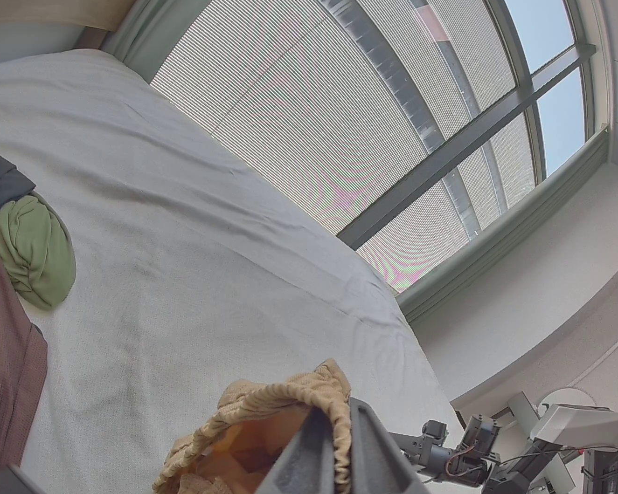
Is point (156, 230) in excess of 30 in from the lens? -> Nope
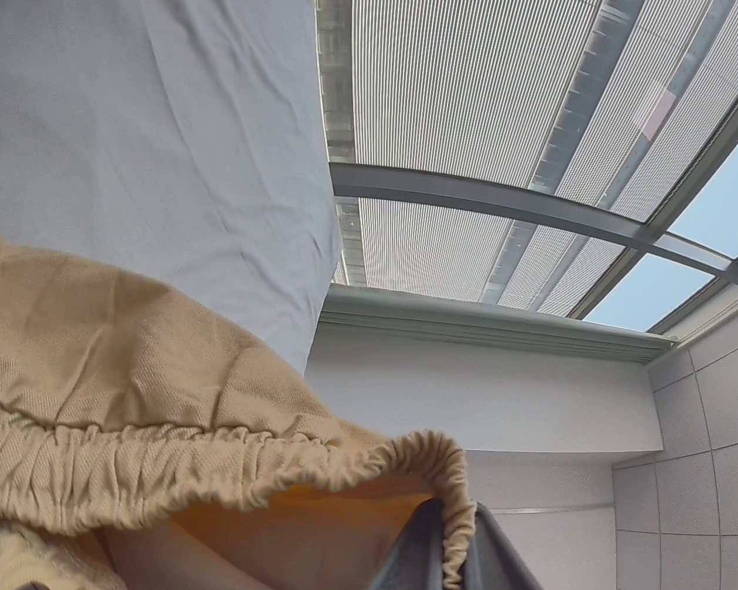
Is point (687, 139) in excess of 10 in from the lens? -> Yep
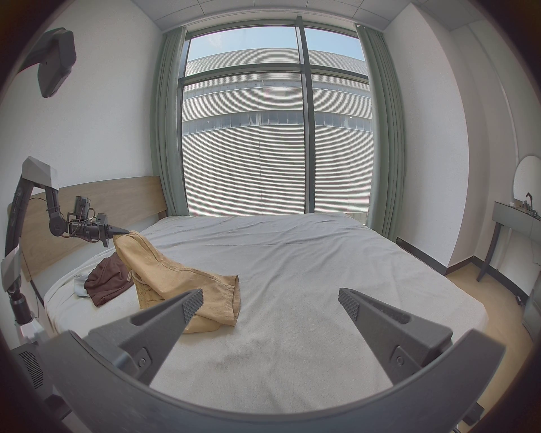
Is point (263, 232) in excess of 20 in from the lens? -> Yep
